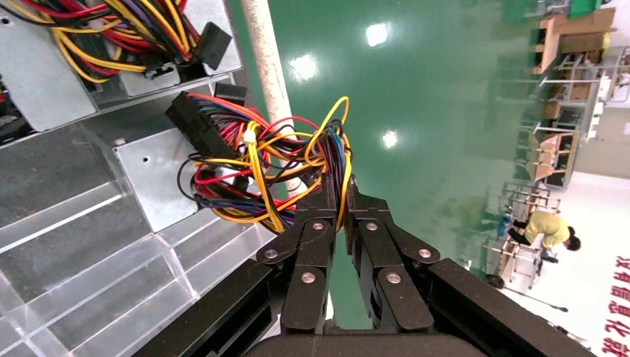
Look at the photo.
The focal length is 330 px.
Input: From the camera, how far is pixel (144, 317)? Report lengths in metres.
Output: 0.349 metres
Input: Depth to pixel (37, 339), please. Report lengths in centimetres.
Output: 26.7 centimetres
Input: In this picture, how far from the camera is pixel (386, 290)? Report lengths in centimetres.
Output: 8.5 centimetres
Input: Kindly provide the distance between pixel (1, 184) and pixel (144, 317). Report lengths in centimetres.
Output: 18.7 centimetres
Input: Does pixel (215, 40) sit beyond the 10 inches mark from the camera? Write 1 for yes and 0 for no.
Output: 0
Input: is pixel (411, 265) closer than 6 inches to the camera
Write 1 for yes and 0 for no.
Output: 1
